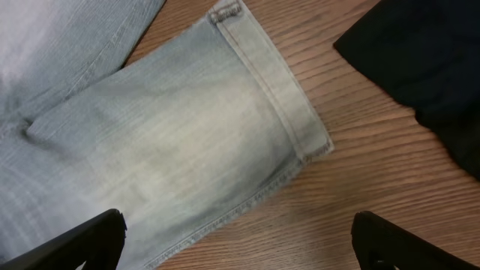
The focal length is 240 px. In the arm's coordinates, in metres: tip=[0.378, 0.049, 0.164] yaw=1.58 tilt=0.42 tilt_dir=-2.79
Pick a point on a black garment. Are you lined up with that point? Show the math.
Black garment: pixel (410, 44)
Where the gripper would land: (262, 161)
Offset right in the picture ≈ 0.139 m
Offset up in the picture ≈ 0.116 m
Picture right, in the arm's axes = (cos(yaw), sin(yaw)) = (cos(1.58), sin(1.58)) = (-0.009, 1.000)
Picture up, in the arm's axes = (-sin(yaw), cos(yaw)) = (-1.000, -0.009)
Move = offset right × picture right + offset up × picture up = 0.139 × (-0.009, 1.000) + 0.116 × (-1.000, -0.009) = (-0.117, 0.138) m
Target = tip + move = (0.378, 0.049) + (-0.117, 0.138) = (0.261, 0.187) m
Length of the move = √((-0.117)² + 0.138²) = 0.181 m
Lined up (within 0.02 m)? 0.181 ≥ 0.02, so no
